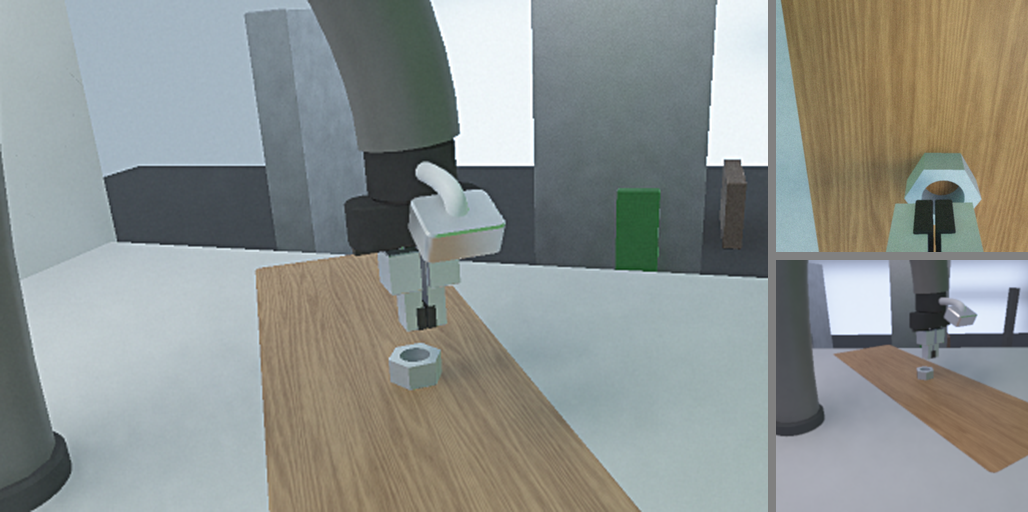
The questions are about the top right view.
Distance from the end of the fingers to the nut, please. In mm, please.
33

